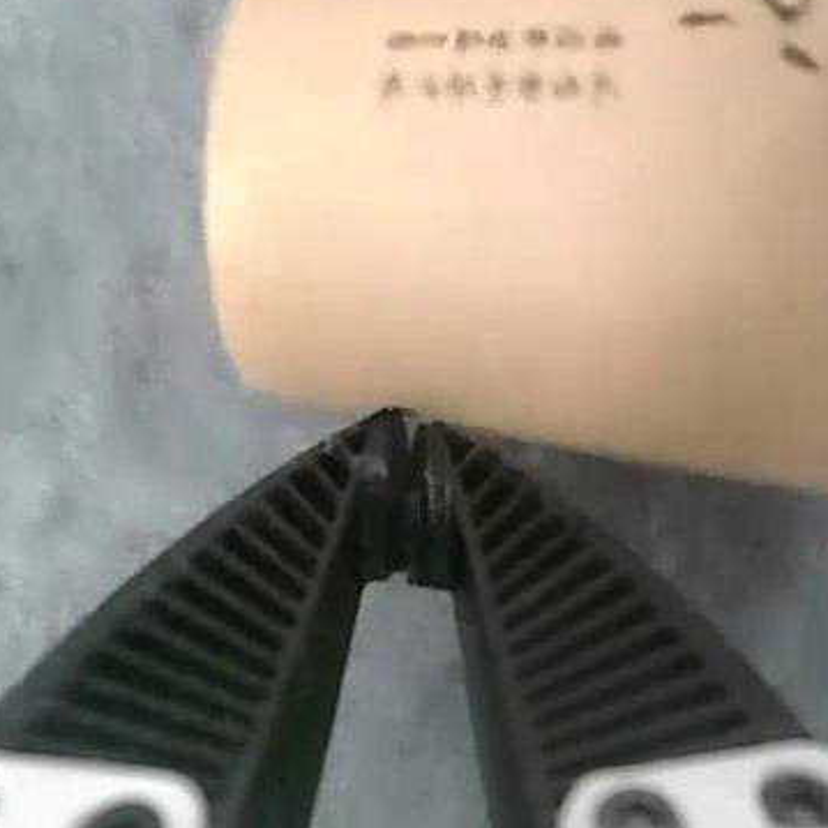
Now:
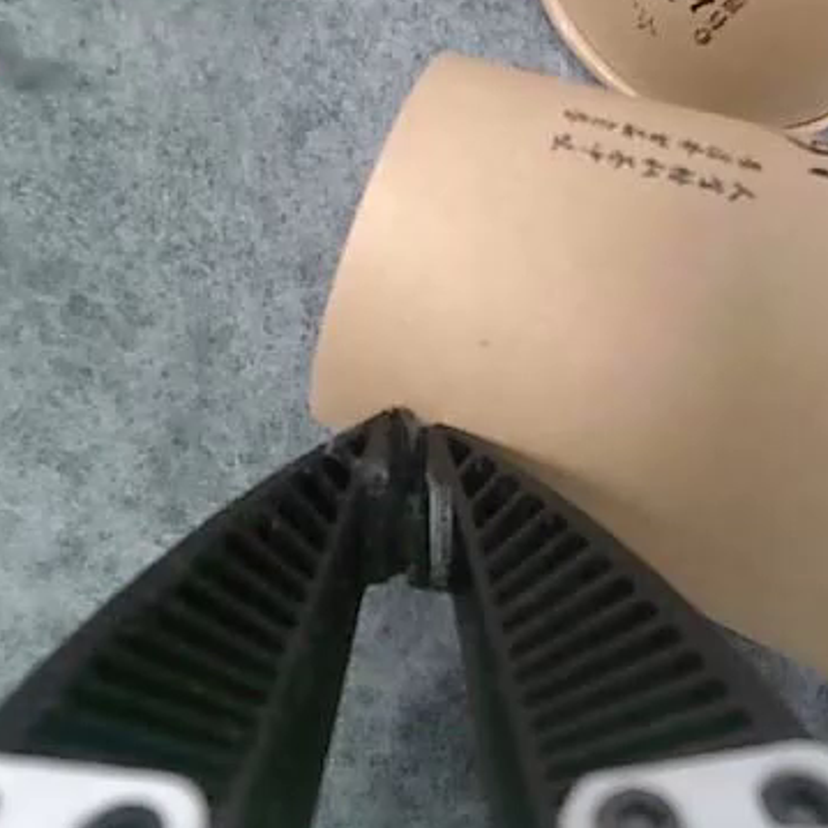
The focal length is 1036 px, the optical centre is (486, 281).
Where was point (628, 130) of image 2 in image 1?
moved
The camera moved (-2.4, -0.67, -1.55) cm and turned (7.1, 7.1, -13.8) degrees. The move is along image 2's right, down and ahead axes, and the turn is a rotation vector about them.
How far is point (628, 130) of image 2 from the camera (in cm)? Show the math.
Match in image 1: it moved, so can't triangulate
Depth ≈ 12.6 cm
